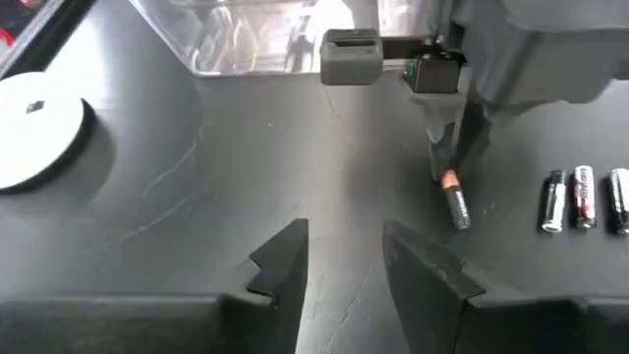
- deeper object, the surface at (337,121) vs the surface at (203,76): the surface at (203,76)
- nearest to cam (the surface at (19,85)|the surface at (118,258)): the surface at (118,258)
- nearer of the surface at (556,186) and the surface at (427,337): the surface at (427,337)
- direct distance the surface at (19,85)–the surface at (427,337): 0.448 metres
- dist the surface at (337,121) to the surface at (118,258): 0.218 metres
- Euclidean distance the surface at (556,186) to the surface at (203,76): 0.341 metres
